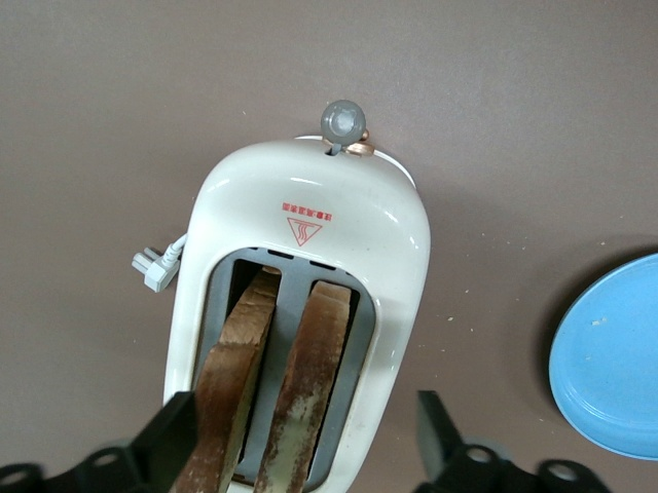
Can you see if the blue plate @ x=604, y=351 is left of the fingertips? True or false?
False.
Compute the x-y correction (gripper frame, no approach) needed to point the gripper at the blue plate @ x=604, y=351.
It's 251 mm to the right and 43 mm down in the gripper's frame.
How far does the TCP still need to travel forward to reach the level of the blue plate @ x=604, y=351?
183 mm from the fingertips.
